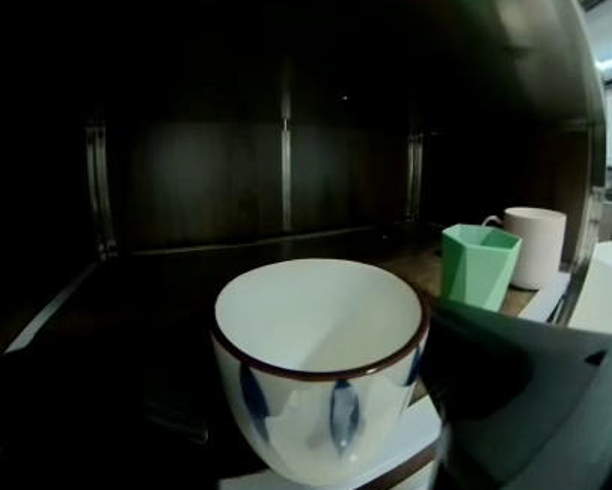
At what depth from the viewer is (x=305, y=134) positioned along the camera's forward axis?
1.419ft

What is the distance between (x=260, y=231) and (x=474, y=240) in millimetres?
375

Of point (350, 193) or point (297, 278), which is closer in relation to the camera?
point (297, 278)

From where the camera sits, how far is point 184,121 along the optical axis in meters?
0.344

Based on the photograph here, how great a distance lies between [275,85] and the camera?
0.347 m

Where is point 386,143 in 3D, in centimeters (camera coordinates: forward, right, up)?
(51.2, 20.5, 25.0)

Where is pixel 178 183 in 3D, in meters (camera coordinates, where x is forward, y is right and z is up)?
(0.379, -0.237, 0.106)

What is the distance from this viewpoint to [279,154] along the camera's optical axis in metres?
0.428

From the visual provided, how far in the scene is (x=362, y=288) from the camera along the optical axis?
11.2 cm

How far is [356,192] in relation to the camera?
522 millimetres

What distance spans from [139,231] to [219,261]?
6.97 inches

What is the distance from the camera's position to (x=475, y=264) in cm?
15.5

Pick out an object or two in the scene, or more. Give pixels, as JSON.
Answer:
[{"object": "white cup", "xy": [318, 370]}]

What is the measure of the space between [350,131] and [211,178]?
0.319 metres

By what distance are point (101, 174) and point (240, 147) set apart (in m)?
0.267

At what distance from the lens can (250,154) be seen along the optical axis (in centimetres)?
40.9

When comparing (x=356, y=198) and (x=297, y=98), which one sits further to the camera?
(x=356, y=198)
